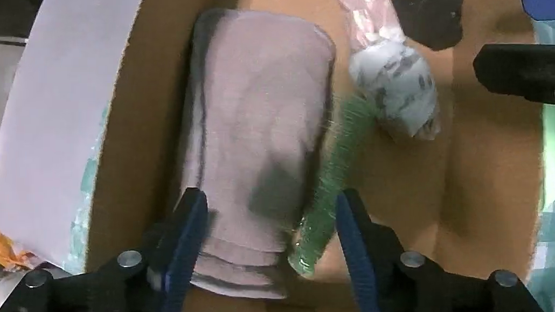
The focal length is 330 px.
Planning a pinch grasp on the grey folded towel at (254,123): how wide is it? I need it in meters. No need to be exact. Around 0.09m.
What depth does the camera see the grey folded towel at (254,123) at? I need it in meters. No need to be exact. Around 0.22m.
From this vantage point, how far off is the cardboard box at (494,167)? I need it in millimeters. Around 175mm.
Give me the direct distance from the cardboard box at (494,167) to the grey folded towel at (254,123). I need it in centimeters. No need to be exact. Around 16cm.
